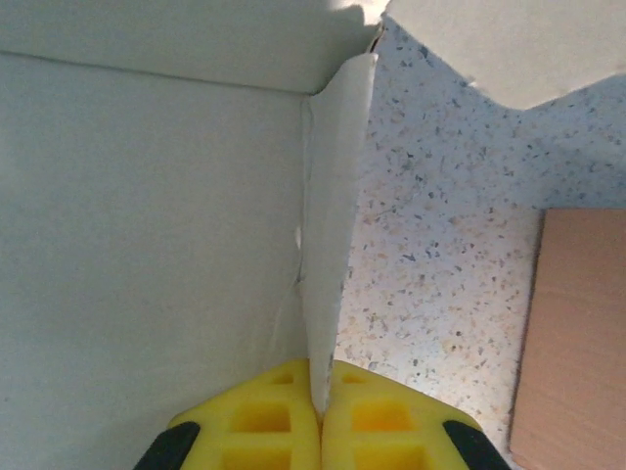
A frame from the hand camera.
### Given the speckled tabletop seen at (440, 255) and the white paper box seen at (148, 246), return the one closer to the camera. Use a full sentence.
The speckled tabletop seen at (440, 255) and the white paper box seen at (148, 246) differ in depth, and the closer of them is the white paper box.

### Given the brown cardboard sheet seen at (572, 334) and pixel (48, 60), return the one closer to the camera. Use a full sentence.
The brown cardboard sheet seen at (572, 334) and pixel (48, 60) differ in depth, and the closer of them is pixel (48, 60).

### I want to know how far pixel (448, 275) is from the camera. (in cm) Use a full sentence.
The estimated depth of pixel (448, 275) from the camera is 13.8 cm.

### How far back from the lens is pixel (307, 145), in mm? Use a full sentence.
Measured from the camera, pixel (307, 145) is 108 mm away.

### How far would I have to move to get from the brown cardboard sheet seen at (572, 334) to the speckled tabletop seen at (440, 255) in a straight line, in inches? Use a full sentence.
Measured point to point, the brown cardboard sheet seen at (572, 334) and the speckled tabletop seen at (440, 255) are 2.3 in apart.

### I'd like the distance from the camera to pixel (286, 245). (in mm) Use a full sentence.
From the lens, pixel (286, 245) is about 109 mm away.

